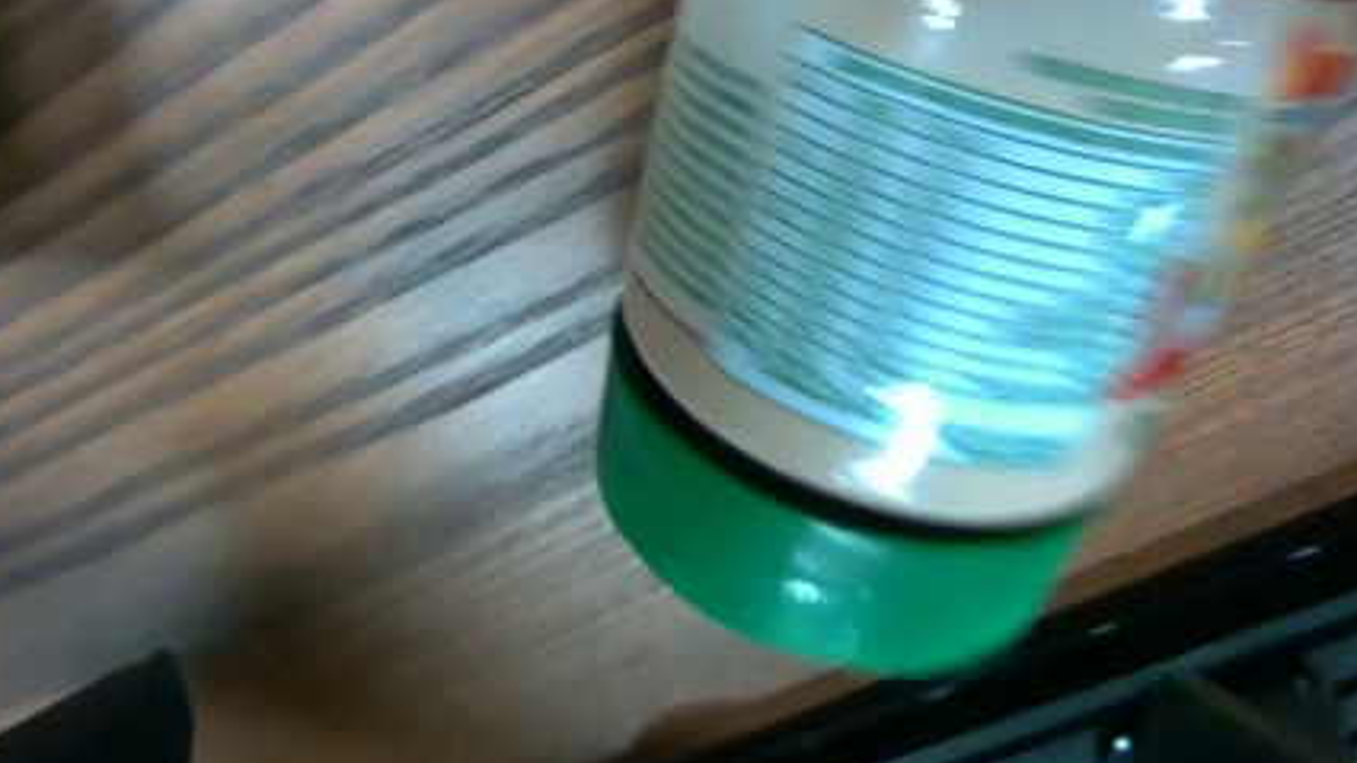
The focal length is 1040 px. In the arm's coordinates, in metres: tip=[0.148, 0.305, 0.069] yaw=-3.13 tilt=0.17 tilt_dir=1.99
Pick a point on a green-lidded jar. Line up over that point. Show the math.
Green-lidded jar: at (1010, 59)
Where the gripper would land: (646, 483)
Error right in the picture ≈ 0.032 m
Error up in the picture ≈ 0.052 m
Picture right, in the arm's axes = (cos(yaw), sin(yaw)) = (cos(-3.13), sin(-3.13)) = (-1.000, -0.012)
Picture up, in the arm's axes = (-sin(yaw), cos(yaw)) = (0.012, -1.000)
Move = error right × picture right + error up × picture up = 0.032 × (-1.000, -0.012) + 0.052 × (0.012, -1.000) = (-0.031, -0.052) m
New position = tip + move = (0.148, 0.305) + (-0.031, -0.052) = (0.117, 0.253) m
Length of the move = √((-0.031)² + (-0.052)²) = 0.061 m
Lined up before moving (within 0.02 m)? 0.061 ≥ 0.02, so no
